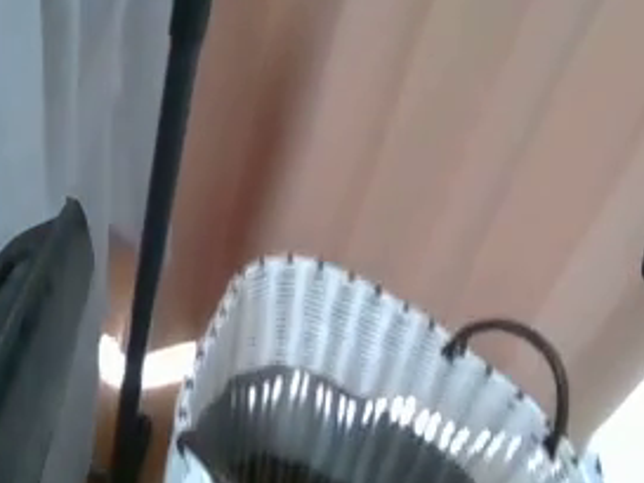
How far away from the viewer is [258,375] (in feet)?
2.947

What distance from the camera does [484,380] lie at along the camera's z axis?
74.6 cm

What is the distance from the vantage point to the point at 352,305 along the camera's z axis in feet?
2.776

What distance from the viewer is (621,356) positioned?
44.97 inches

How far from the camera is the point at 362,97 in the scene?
97.7 cm

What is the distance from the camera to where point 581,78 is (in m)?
0.930

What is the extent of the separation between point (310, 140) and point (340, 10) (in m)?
0.185

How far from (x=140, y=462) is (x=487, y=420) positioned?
1.633 feet

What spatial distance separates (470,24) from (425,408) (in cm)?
44.6

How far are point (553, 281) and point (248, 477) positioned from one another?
0.501 metres

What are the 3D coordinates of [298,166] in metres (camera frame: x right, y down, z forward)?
(-0.031, -0.100, 1.043)

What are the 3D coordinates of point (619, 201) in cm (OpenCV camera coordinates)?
(38.2, -5.1, 99.4)

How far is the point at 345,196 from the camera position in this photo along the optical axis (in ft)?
3.522

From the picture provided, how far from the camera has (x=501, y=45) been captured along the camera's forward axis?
0.925m

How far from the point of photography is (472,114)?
0.987 meters

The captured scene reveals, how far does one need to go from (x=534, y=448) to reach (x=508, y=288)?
43.0 centimetres

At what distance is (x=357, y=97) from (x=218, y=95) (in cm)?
17.3

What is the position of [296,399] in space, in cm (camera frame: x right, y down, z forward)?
(-3.0, 19.1, 92.7)
